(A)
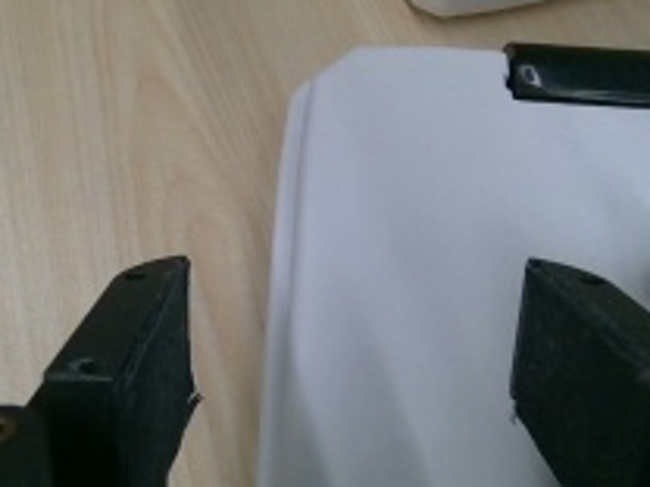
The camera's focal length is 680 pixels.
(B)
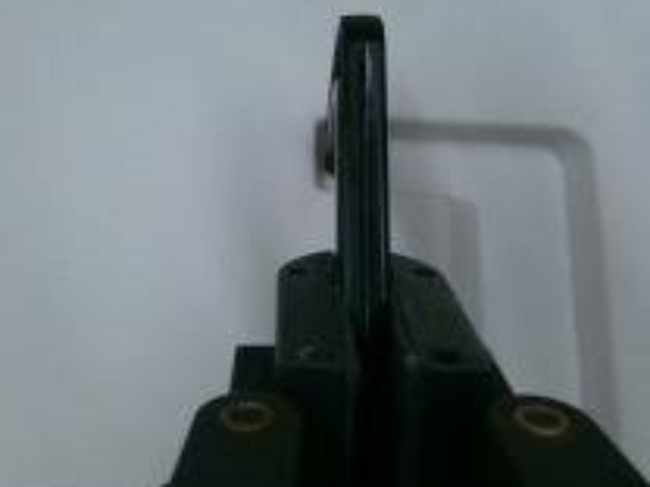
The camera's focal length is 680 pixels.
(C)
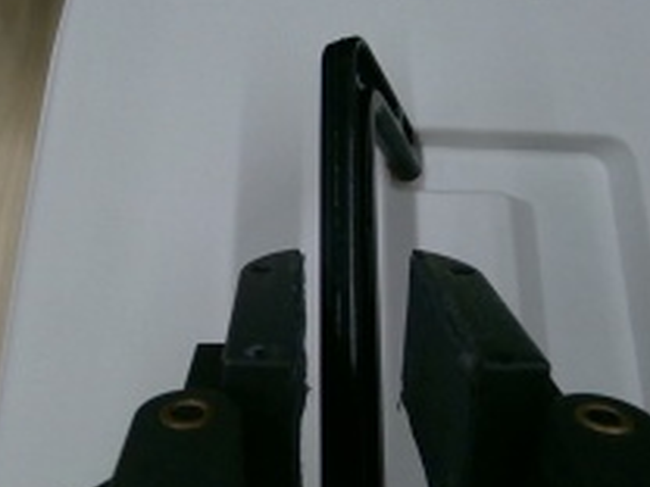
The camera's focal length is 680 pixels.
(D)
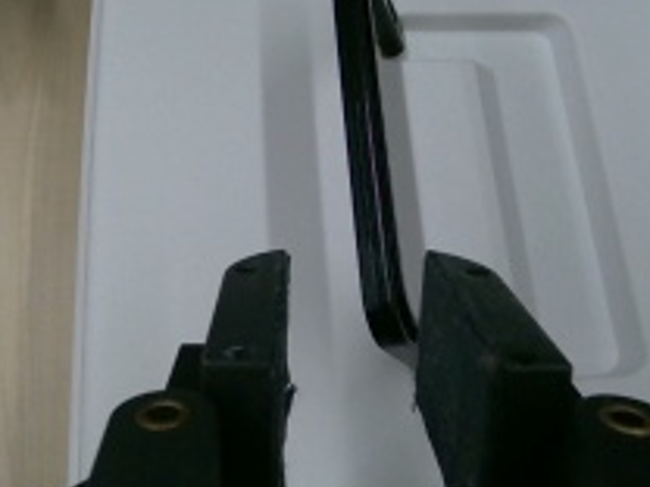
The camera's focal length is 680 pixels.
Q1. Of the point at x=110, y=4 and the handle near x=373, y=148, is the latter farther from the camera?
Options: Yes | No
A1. No

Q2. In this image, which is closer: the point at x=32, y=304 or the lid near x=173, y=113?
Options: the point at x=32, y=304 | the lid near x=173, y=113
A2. the lid near x=173, y=113

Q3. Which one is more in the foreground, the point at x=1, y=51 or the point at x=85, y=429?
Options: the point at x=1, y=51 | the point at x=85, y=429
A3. the point at x=85, y=429

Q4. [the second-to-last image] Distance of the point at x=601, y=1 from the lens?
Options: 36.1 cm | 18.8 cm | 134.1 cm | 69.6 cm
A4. 18.8 cm

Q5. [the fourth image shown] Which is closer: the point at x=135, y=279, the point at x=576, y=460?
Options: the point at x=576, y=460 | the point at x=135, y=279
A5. the point at x=576, y=460

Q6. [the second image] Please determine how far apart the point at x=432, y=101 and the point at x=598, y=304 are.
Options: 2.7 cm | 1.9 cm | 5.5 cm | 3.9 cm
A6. 5.5 cm

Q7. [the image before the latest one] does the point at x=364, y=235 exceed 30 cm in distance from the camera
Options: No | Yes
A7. No

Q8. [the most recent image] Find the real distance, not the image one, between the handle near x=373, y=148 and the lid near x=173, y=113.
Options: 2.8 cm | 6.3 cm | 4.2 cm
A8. 6.3 cm

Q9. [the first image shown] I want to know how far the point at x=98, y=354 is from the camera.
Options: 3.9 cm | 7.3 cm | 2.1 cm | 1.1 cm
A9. 7.3 cm

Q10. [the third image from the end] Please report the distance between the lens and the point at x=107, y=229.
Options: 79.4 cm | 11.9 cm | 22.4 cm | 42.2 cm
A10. 11.9 cm

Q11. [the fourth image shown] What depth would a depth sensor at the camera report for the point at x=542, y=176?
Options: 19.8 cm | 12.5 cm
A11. 19.8 cm

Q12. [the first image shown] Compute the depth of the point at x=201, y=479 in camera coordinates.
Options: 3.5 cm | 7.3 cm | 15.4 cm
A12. 15.4 cm

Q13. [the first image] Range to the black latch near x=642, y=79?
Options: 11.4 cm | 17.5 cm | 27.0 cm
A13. 17.5 cm

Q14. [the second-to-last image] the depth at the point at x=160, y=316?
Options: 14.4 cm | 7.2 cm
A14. 14.4 cm

